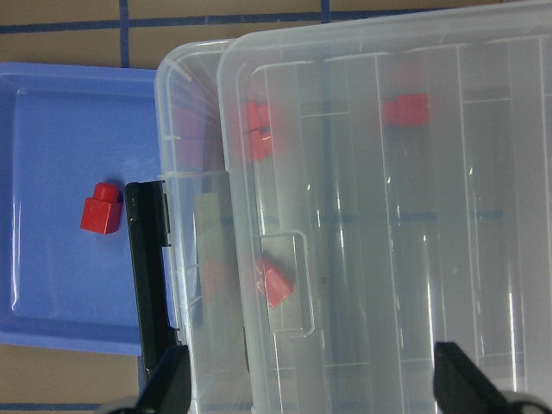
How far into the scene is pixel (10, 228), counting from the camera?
493 mm

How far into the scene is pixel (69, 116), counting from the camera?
482 mm

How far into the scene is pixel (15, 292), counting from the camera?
500 mm

